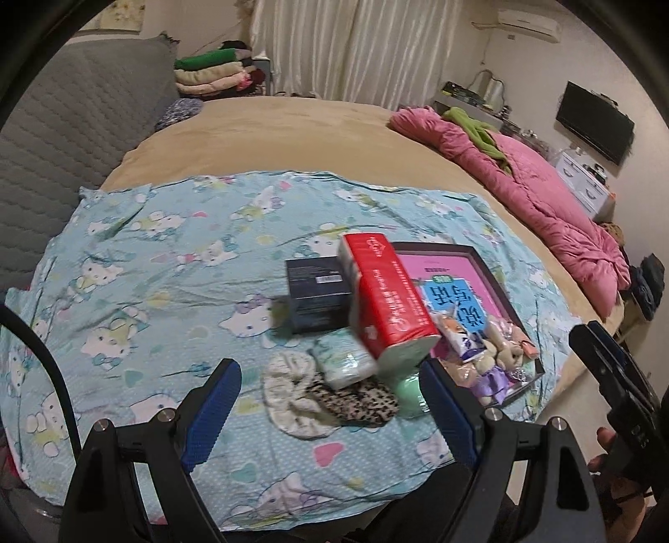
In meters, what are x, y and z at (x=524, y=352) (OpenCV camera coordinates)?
(0.318, 0.100, 0.328)

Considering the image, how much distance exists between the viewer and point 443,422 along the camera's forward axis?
0.085 m

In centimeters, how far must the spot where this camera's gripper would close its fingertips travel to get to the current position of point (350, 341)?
17.2

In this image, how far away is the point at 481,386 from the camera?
0.290 meters

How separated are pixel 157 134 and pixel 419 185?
108.4cm

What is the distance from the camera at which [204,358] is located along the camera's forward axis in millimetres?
292

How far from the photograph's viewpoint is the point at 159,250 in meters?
0.389

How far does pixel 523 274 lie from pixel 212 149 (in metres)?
0.967

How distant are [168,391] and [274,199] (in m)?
0.437

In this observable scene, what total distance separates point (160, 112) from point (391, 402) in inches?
62.55

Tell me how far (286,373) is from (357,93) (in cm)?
308.4

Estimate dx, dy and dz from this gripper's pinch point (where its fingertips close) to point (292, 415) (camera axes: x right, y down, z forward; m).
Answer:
(-0.044, 0.104, 0.132)

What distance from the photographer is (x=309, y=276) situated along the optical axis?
331 millimetres

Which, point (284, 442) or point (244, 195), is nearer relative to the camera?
point (284, 442)

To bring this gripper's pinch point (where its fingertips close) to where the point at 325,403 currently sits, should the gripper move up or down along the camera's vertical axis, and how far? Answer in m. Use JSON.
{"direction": "down", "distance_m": 0.080}

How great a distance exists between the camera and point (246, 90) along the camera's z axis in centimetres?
133.3

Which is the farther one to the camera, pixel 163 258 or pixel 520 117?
pixel 520 117

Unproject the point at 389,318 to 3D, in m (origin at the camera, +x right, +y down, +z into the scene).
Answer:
(0.063, 0.029, 0.275)

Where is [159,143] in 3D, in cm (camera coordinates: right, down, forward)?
(-65.6, -56.7, 69.2)

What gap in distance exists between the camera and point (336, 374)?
0.263m

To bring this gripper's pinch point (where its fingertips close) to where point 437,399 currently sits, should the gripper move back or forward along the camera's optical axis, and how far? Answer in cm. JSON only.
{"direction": "back", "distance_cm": 3.7}

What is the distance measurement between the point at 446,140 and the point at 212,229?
3.348 feet

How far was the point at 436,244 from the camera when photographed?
46.9 centimetres

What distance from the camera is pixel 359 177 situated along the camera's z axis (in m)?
0.654

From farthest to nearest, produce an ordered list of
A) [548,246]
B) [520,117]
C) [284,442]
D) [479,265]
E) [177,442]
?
1. [520,117]
2. [548,246]
3. [479,265]
4. [284,442]
5. [177,442]

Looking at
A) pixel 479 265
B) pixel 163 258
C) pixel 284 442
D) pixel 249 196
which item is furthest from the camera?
pixel 249 196

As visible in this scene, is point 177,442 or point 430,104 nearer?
point 177,442
